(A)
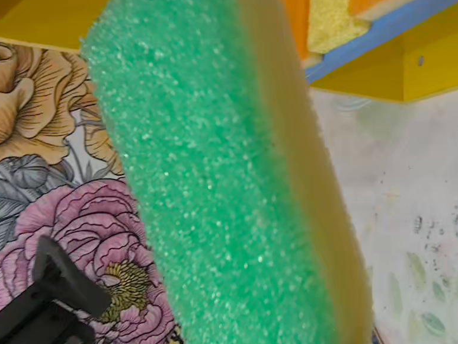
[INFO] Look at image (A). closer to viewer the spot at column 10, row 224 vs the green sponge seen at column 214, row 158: the green sponge seen at column 214, row 158
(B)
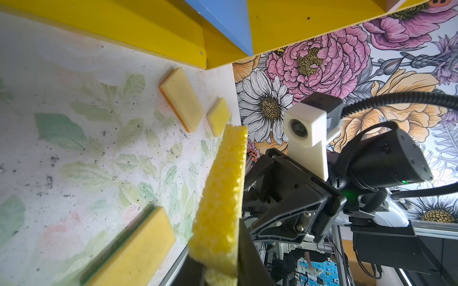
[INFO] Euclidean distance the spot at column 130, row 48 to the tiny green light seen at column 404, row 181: 38.6 centimeters
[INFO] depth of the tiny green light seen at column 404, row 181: 16.5 centimeters
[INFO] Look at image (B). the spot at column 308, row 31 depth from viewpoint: 35.4 centimeters
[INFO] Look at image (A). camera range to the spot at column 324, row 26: 28.9 centimeters
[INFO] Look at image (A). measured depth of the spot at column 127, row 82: 12.9 centimeters
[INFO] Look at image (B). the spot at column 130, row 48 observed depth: 25.4 centimeters
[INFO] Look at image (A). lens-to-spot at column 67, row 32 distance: 35.6 centimeters
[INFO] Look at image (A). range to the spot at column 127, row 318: 74.7 centimeters
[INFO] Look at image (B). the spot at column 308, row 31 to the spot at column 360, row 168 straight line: 30.1 centimeters
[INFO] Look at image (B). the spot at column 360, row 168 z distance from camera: 19.5 centimeters
